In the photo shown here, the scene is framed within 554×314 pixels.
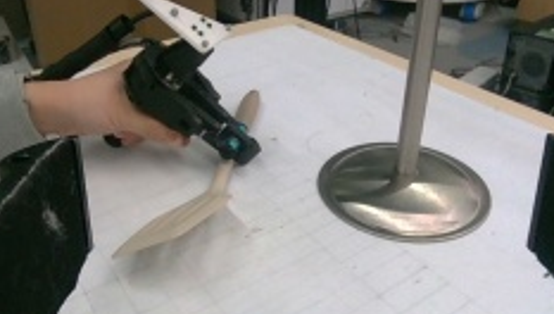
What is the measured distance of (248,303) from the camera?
349 millimetres

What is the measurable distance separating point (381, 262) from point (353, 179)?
0.328 feet

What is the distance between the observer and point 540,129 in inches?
21.86

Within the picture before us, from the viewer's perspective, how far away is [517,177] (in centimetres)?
48.0

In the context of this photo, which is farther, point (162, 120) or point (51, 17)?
point (51, 17)

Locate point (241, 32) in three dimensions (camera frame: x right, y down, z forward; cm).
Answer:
(-6.0, -20.5, 84.2)

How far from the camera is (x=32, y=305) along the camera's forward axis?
0.075m

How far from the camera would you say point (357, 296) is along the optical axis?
0.356 meters

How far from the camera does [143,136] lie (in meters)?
0.466

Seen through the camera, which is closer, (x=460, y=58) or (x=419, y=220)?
(x=419, y=220)

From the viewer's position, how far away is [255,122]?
1.875 ft

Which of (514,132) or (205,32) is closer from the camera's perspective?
(205,32)

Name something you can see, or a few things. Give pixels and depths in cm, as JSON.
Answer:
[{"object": "spatula", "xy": [184, 217], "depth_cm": 37.7}]

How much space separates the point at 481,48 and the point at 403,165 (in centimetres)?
260.6

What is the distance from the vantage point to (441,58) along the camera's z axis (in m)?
2.675

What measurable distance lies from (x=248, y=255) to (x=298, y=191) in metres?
0.093

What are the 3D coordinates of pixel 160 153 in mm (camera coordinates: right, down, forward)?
(-118, -4, 516)

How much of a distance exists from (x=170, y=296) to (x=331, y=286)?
11.1 centimetres
